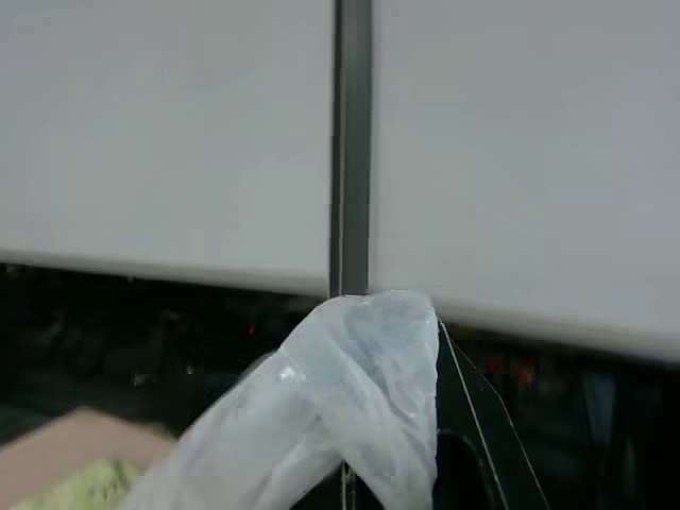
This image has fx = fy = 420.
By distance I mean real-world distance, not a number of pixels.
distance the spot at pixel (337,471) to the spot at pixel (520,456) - 2.8 centimetres
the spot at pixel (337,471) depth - 6.4 centimetres
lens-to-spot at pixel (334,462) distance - 6.4 centimetres
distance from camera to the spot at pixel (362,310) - 8.1 centimetres
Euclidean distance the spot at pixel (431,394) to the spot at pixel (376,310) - 2.0 centimetres
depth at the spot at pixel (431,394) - 6.7 centimetres
